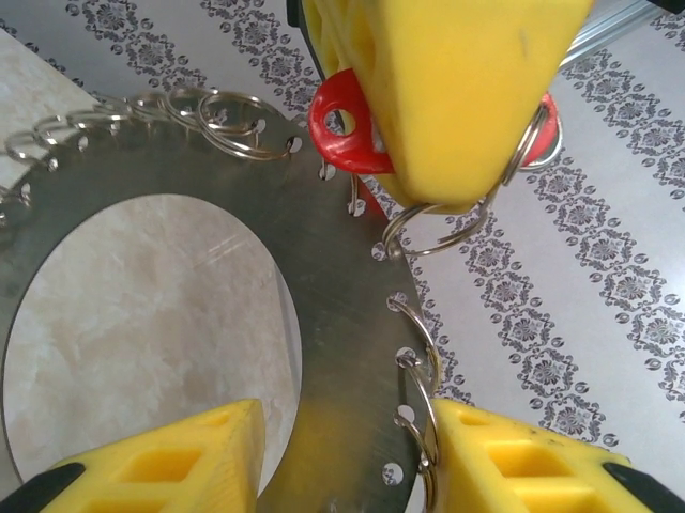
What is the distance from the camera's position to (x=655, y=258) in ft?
1.708

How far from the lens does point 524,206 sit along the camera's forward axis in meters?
0.631

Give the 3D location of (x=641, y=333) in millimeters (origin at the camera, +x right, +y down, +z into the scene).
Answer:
(355, 87, 495)

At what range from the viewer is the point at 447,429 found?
7.6 cm

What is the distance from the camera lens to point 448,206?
0.078 meters

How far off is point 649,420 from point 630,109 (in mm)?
436

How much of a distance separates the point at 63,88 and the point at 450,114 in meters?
0.575

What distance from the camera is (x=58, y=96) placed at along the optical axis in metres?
0.477

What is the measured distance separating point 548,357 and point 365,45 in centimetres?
55.4

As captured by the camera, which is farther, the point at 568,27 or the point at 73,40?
the point at 73,40

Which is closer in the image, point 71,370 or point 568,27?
point 568,27

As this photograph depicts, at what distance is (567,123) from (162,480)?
2.422ft

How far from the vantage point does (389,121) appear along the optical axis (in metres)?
0.069

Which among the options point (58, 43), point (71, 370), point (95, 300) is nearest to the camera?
point (71, 370)

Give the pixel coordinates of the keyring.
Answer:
(343, 321)

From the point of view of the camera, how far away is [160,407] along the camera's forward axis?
0.411 meters

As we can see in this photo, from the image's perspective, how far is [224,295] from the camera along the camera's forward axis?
59.1cm

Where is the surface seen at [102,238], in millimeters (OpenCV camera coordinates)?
(-254, -23, 441)
